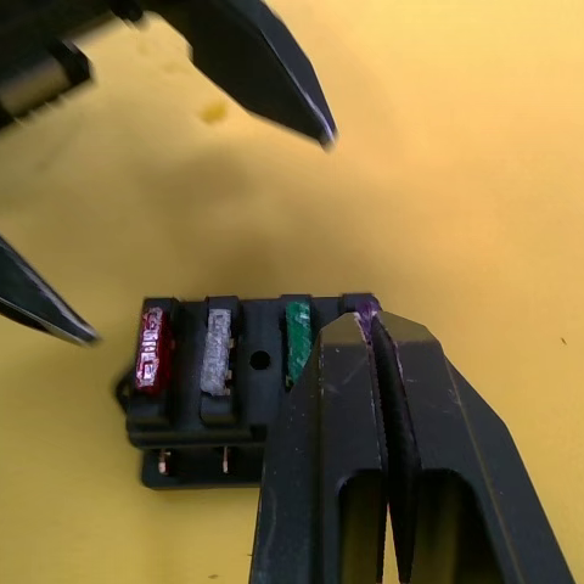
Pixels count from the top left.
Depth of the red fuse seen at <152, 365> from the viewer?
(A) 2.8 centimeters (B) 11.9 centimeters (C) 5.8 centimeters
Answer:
B
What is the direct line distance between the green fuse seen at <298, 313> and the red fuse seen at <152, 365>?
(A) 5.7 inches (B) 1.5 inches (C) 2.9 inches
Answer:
B
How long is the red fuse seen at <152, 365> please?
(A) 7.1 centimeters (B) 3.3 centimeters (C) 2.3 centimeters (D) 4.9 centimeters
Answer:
C
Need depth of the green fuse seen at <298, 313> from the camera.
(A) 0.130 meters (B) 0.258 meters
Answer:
A
